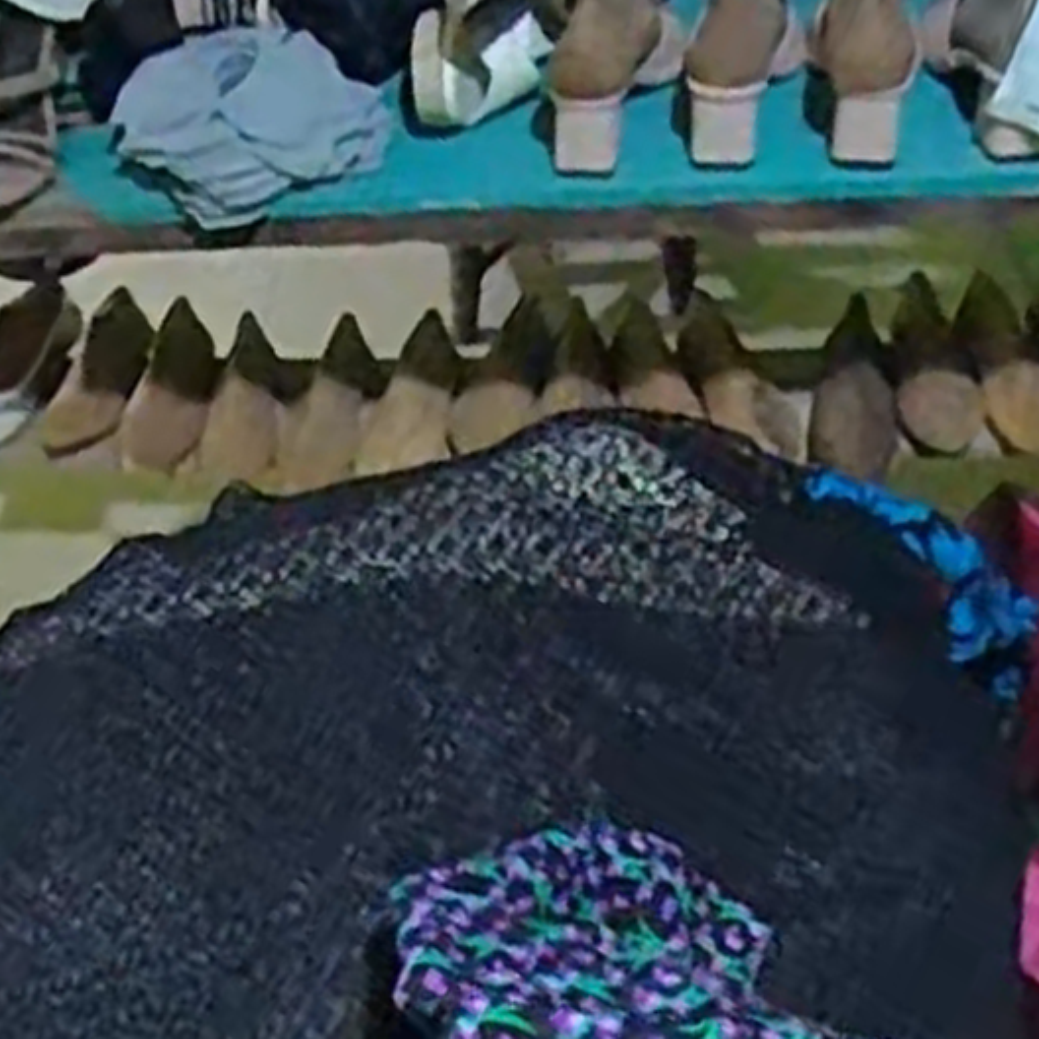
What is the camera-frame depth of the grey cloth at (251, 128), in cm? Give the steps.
Edge pixels: (131, 170), (344, 75)
True size across the line of sight ≈ 17.8 cm
Apparent size = √((344 − 131)² + (170 − 75)²) = 233 px
Focal length ≈ 1520 px
Distance = focal length × true size / apparent size = 1520 × 17.8 / 233 = 116.1 cm
